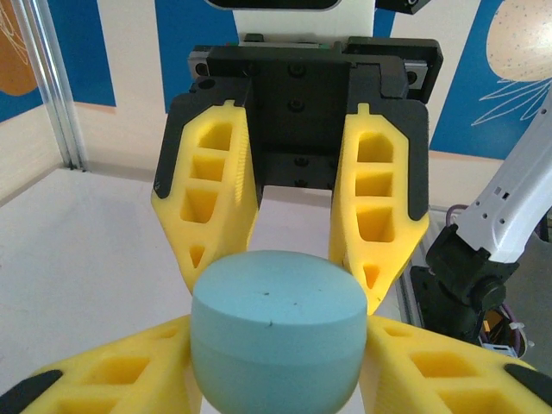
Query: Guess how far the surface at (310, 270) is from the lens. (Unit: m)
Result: approximately 0.082 m
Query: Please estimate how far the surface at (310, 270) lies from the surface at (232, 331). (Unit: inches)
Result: approximately 1.0 in
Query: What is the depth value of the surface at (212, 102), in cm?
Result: approximately 11.2 cm
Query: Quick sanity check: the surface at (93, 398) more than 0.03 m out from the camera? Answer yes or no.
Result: yes
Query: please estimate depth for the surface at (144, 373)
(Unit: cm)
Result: approximately 6.1 cm
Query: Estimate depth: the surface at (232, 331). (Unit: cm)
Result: approximately 6.3 cm
